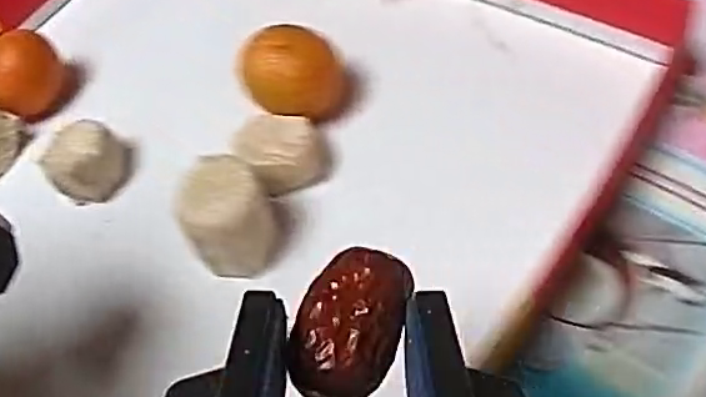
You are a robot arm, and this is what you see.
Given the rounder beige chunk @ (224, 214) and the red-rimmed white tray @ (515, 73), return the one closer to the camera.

the rounder beige chunk

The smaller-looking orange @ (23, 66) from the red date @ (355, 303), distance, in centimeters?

19.6cm

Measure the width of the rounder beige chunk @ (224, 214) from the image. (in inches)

1.0in

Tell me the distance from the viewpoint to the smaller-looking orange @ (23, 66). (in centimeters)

26.5cm

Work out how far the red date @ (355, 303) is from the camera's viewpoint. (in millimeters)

116mm

